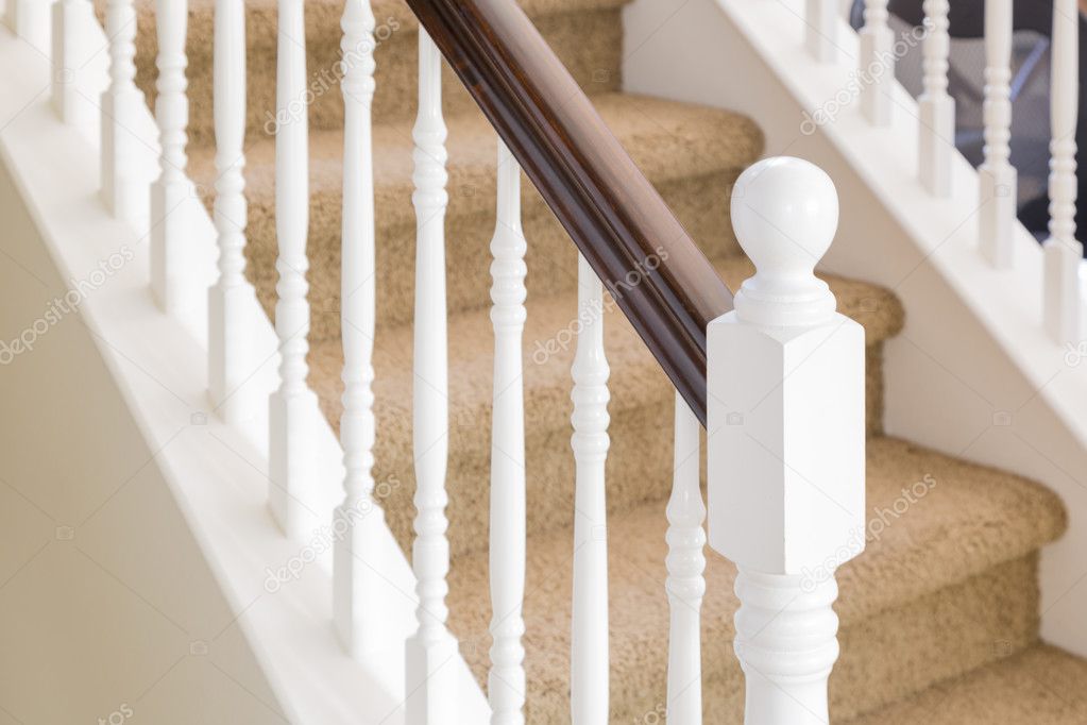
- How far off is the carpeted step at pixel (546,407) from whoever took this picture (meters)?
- about 2.41 m
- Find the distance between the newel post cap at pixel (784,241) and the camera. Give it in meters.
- about 1.64 m
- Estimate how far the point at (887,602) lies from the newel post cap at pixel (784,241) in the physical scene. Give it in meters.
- about 0.90 m
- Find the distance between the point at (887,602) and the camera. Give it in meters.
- about 2.44 m
